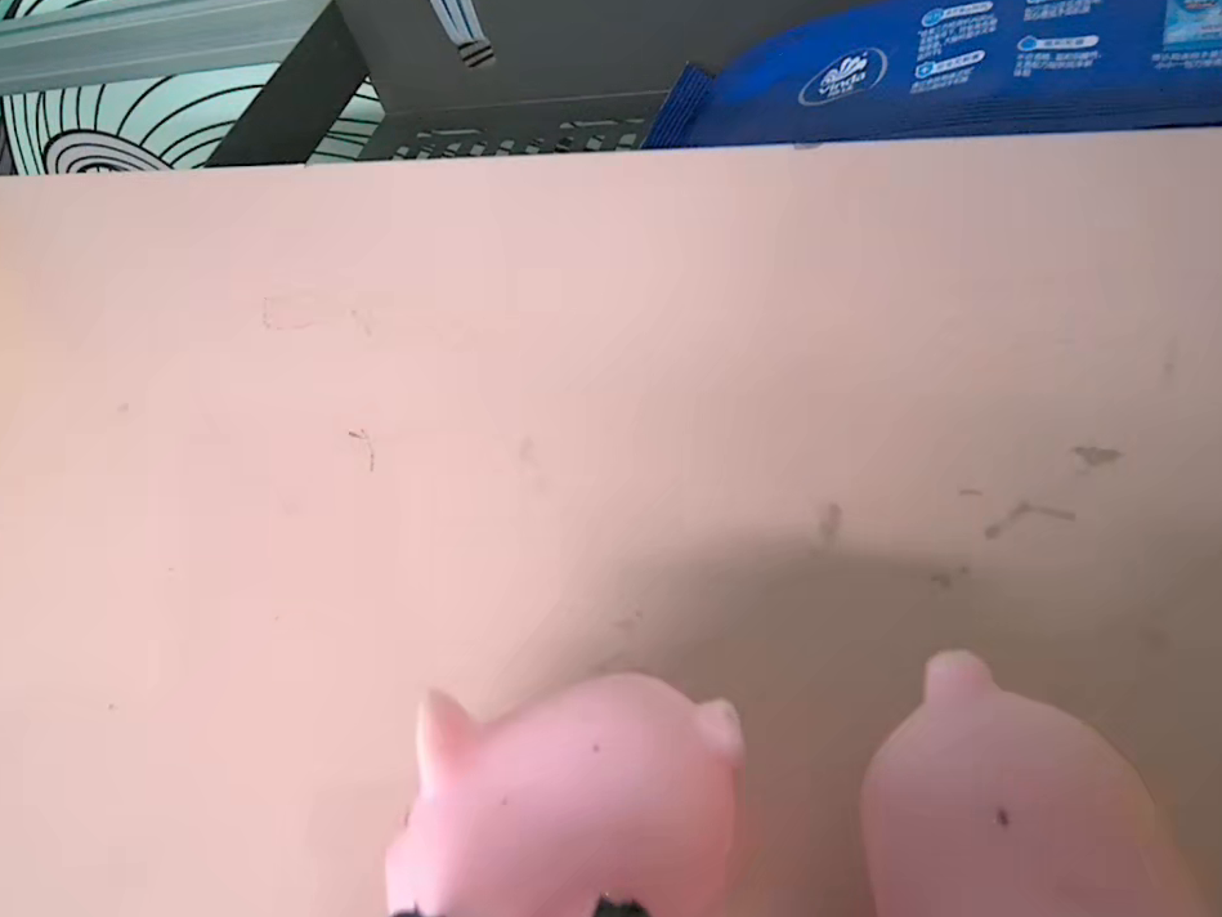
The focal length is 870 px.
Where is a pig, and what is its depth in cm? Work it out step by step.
Location: (578, 803)
Edge pixels: (403, 821), (732, 850)
Span in pixels = √((732 − 403)² + (850 − 821)²) = 330 px
True span ≈ 3.8 cm
Distance from the camera = focal length × true span / span in pixels = 870 × 3.8 / 330 = 10.0 cm
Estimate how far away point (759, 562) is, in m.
0.133
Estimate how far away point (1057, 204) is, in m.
0.153
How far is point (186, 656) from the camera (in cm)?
15.9
